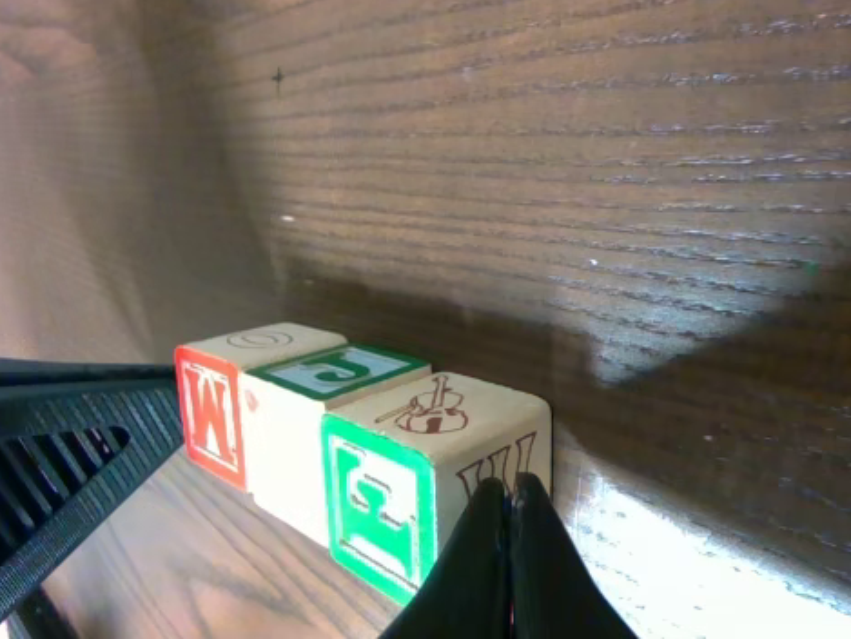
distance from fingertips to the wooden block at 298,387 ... 1.8 inches
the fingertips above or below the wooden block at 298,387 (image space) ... below
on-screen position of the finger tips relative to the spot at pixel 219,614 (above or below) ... above
